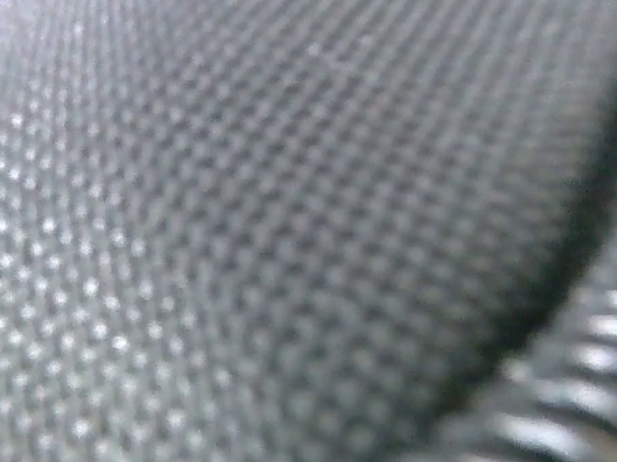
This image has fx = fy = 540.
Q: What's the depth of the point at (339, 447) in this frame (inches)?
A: 1.1 inches
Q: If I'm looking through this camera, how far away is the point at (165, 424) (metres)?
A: 0.028 metres
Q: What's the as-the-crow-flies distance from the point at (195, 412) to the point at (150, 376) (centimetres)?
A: 0.3 centimetres
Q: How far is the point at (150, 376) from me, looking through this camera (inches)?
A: 1.2 inches
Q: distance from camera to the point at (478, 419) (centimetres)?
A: 3.1 centimetres
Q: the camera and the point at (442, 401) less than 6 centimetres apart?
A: Yep
